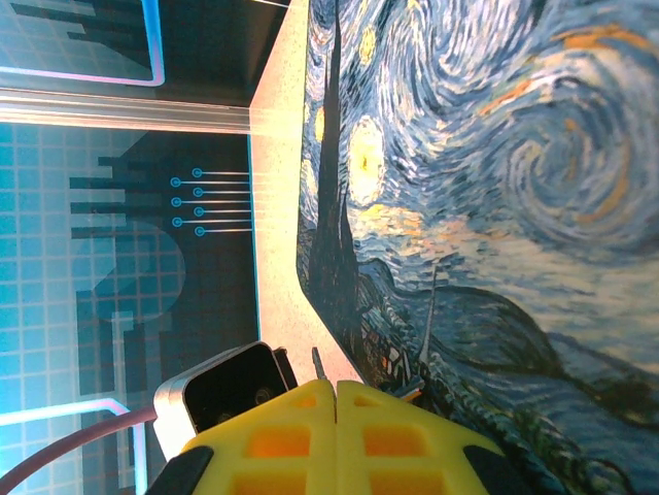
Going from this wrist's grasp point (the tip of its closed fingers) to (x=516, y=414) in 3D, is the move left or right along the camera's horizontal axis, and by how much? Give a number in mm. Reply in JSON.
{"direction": "right", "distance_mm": 29}

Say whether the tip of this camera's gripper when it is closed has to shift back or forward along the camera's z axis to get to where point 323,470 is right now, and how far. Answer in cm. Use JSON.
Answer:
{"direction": "back", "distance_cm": 3.5}

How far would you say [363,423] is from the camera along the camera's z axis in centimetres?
7.1

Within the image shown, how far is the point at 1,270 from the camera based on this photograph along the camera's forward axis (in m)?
0.636

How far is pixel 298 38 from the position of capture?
1.355 feet

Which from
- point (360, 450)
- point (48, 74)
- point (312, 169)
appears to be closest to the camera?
point (360, 450)

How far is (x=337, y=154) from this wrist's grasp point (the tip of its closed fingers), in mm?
78

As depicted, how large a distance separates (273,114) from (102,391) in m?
0.538

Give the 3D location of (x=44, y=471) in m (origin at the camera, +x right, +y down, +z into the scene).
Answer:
(-0.458, 0.352, 0.640)

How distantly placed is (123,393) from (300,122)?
1.853ft

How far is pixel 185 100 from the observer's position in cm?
70.9

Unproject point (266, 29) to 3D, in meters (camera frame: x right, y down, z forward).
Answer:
(-0.084, -0.288, 0.519)

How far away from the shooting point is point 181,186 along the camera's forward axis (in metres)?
0.738

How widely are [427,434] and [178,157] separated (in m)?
0.760

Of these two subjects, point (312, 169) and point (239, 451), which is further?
point (312, 169)

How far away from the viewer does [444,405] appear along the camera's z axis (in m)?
0.084

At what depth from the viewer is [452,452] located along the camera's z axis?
0.203 ft

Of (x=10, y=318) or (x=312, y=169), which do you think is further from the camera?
(x=10, y=318)

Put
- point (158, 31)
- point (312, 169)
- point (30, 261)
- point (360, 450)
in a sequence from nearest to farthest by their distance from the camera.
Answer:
point (360, 450)
point (312, 169)
point (158, 31)
point (30, 261)

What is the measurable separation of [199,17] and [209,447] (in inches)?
21.56

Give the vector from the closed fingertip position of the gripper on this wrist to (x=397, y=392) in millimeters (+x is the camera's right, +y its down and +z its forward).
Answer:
(15, 0, 6)

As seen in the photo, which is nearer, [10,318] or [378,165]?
[378,165]

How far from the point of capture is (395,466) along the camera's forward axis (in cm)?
5.9

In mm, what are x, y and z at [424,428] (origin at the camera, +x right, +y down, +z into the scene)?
(16, 31, 70)

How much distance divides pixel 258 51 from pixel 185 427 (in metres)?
0.551

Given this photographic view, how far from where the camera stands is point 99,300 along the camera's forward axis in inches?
26.84

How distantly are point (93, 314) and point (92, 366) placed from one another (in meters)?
0.088
